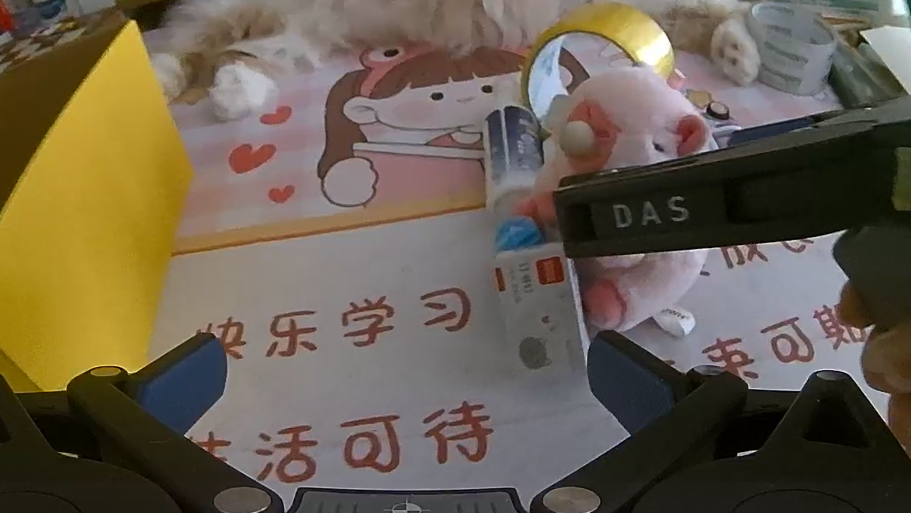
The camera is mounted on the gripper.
* **the cardboard box at pixel column 534, row 280 width (real):** 3 cm
